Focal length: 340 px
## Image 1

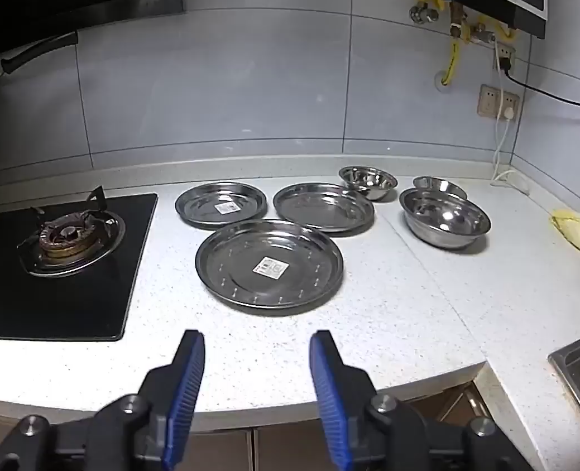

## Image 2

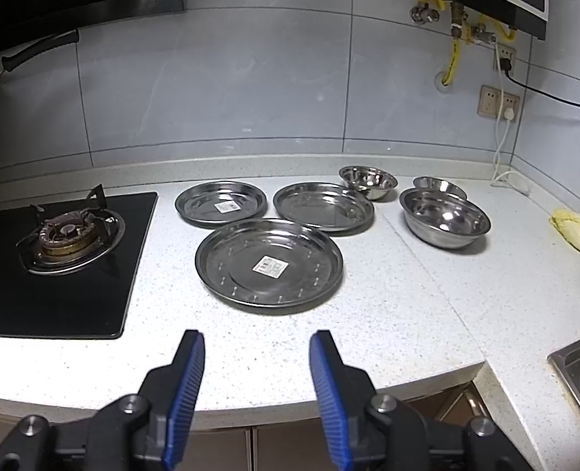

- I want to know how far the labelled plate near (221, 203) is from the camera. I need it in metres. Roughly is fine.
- About 0.66 meters.
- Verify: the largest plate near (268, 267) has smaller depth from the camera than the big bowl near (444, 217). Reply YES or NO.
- YES.
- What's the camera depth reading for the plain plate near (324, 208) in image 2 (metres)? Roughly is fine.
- About 0.66 meters.
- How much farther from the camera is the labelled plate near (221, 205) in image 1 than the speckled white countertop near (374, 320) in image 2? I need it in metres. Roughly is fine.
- 0.24 meters.
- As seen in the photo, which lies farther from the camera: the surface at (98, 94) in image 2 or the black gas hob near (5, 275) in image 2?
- The surface at (98, 94) in image 2.
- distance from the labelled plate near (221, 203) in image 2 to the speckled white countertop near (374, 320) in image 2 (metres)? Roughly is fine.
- About 0.38 meters.
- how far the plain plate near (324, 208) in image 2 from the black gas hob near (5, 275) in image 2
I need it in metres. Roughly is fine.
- About 0.59 meters.
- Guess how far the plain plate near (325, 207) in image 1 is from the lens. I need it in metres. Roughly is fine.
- About 0.67 meters.
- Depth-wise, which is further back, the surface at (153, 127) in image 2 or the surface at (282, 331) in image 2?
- The surface at (153, 127) in image 2.
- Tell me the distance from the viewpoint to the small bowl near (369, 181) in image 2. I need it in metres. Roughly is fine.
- About 0.74 meters.
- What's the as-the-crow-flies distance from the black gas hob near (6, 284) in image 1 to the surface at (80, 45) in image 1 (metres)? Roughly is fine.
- About 0.50 meters.
